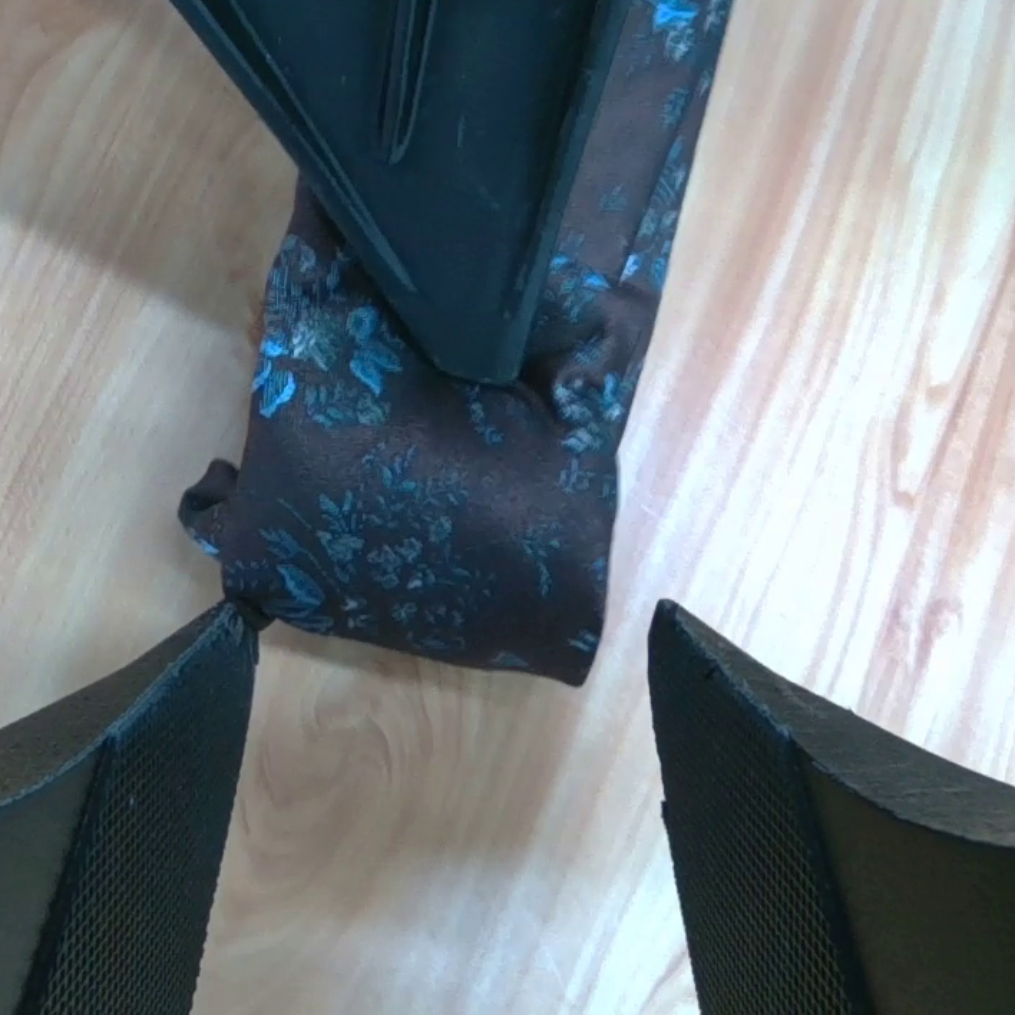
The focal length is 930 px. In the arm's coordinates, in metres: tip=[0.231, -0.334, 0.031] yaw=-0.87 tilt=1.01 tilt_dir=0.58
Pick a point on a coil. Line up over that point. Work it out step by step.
Coil: pixel (432, 511)
Spot straight below the gripper: (451, 626)
Error right in the picture ≈ -0.006 m
Error up in the picture ≈ 0.016 m
Picture right, in the arm's axes = (cos(yaw), sin(yaw)) = (cos(-0.87), sin(-0.87)) = (0.645, -0.764)
Picture up, in the arm's axes = (-sin(yaw), cos(yaw)) = (0.764, 0.645)
Move = error right * picture right + error up * picture up = -0.006 * (0.645, -0.764) + 0.016 * (0.764, 0.645) = (0.008, 0.015) m
Target = tip + move = (0.231, -0.334) + (0.008, 0.015) = (0.239, -0.319) m
Distance to move = sqrt(0.008^2 + 0.015^2) = 0.017 m
Lined up before the move (within 0.02 m)? 0.017 < 0.02, so yes
